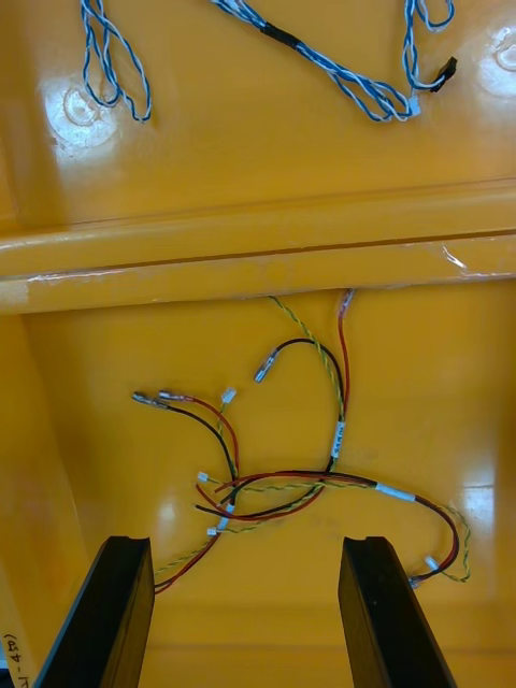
Question: In terms of distance to the camera, which is greater: the bin walls at pixel (259,259) or the point at (449,423)?
Answer: I think the point at (449,423).

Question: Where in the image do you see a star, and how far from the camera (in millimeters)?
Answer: There isn't a star in this view.

Question: i need the depth for the point at (495,589)
Answer: Roughly 277 millimetres from the viewpoint.

